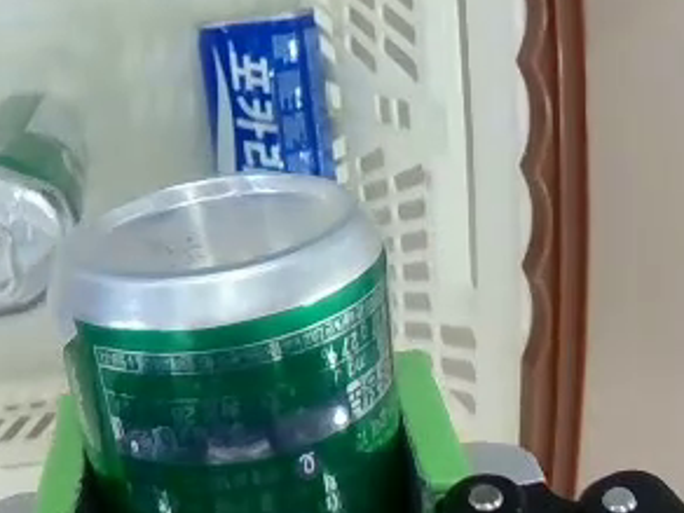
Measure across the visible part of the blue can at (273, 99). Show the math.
Real size ~ 4.8 cm
Edge pixels: (209, 107), (325, 93)
Size in the image = sqrt((325 - 209)**2 + (107 - 93)**2) = 117 px
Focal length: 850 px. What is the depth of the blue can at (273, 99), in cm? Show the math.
Distance from the camera = focal length * real size / size in the image = 850 * 4.8 / 117 = 34.9 cm
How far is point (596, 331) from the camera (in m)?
0.45
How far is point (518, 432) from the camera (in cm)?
22.2
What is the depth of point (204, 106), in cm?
38.5
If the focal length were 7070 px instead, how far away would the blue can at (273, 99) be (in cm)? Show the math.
Distance from the camera = focal length * real size / size in the image = 7070 * 4.8 / 117 = 290.1 cm
